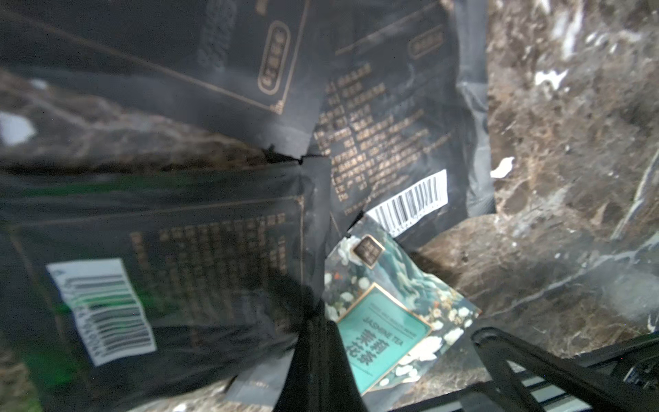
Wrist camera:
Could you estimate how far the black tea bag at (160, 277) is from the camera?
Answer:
6.7 centimeters
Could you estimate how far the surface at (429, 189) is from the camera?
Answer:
9.2 centimeters
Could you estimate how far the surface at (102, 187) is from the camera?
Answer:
5.6 centimeters
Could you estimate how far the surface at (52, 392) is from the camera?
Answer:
6.9 centimeters
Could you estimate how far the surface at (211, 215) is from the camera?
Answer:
6.5 centimeters
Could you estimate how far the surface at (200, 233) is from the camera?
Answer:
6.6 centimeters
